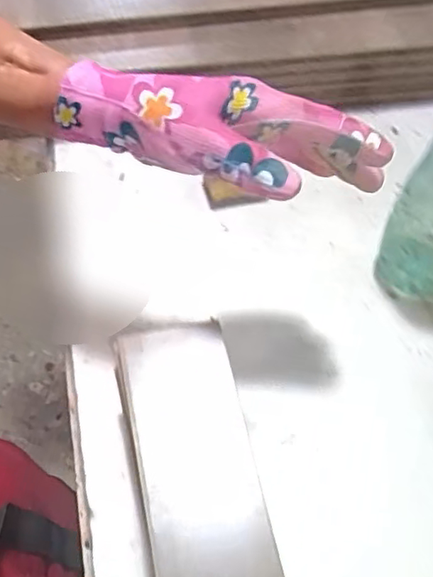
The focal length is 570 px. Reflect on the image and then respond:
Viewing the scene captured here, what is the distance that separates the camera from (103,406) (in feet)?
1.54

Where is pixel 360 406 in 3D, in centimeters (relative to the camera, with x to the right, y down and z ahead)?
(12.3, 10.0, 47.5)

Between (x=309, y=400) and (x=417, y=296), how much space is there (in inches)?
5.86

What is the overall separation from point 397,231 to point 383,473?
0.671 ft

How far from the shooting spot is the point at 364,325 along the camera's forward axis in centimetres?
51.6

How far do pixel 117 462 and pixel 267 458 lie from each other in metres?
0.12

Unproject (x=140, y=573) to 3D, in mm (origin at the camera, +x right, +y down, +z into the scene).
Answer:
(-55, 206, 396)

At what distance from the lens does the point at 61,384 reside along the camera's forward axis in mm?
1428

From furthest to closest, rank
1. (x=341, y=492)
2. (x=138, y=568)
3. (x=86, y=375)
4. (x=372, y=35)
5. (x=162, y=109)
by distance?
(x=372, y=35)
(x=86, y=375)
(x=341, y=492)
(x=138, y=568)
(x=162, y=109)

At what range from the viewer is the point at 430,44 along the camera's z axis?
608mm

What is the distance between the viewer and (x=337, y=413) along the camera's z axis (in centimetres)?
47.1

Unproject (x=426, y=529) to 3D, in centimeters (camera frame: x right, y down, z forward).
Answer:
(16.4, 18.8, 42.4)

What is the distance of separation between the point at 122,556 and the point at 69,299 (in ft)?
4.02

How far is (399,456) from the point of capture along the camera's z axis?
456mm

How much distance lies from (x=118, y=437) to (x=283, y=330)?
171mm

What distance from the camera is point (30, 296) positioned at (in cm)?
155.1

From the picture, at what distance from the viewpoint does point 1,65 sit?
35.2 cm

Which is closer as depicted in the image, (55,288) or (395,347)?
(395,347)

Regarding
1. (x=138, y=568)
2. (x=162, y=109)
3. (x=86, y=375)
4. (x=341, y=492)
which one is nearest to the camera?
(x=162, y=109)

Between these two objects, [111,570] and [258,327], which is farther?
[258,327]

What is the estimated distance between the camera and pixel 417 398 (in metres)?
0.48

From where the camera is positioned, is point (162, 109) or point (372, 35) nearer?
point (162, 109)

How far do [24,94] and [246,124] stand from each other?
13.5 centimetres
